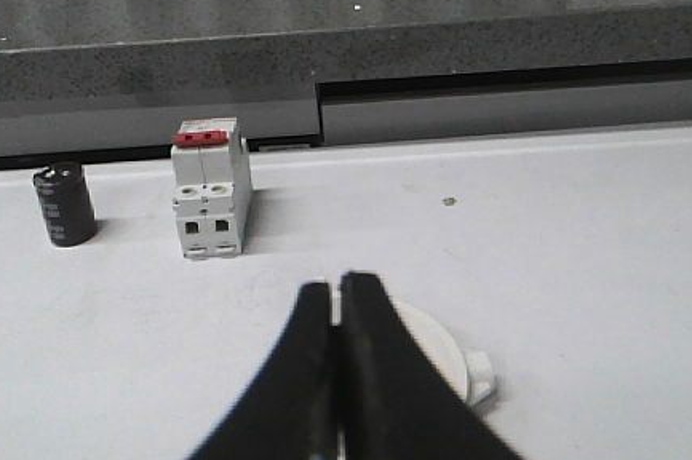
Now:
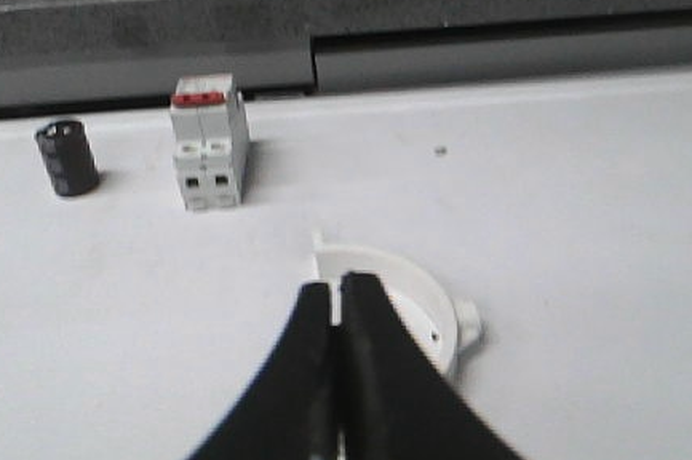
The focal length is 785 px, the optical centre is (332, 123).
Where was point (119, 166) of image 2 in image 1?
[117, 215]
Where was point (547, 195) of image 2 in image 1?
[560, 243]
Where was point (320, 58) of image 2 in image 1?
[326, 106]
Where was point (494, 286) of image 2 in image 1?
[506, 335]
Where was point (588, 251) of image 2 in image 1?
[606, 300]
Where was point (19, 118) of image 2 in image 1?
[17, 169]
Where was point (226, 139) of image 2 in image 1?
[228, 182]
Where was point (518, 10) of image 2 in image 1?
[527, 58]
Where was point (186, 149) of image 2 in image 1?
[186, 191]
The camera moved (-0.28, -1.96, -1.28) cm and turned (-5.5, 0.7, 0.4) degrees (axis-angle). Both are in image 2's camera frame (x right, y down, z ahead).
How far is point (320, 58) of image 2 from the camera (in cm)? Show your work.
Same point in image 1: (326, 106)
Lens distortion: small
With the camera's turn undone = (326, 106) rotated by (5.5, -0.7, -0.4) degrees = (316, 30)
Parallax in y = 30 - 58 = -28 px
Pixels from centre = 30 - 123 = -93 px
Depth = (focal length · move down - pixels from centre · move ahead) / parallax = (785 · (-1.96) - (-93) · (-1.28)) / (-28) = (-1538.6 - 119.04) / (-28) = -1657.64 / (-28) = 59.2 cm
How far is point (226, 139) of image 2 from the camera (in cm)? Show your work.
Same point in image 1: (228, 182)
Lens distortion: small
With the camera's turn undone = (228, 182) rotated by (5.5, -0.7, -0.4) degrees = (219, 107)
Parallax in y = 107 - 139 = -32 px
Pixels from centre = 107 - 123 = -16 px
Depth = (focal length · move down - pixels from centre · move ahead) / parallax = (785 · (-1.96) - (-16) · (-1.28)) / (-32) = (-1538.6 - 20.48) / (-32) = -1559.08 / (-32) = 48.7 cm
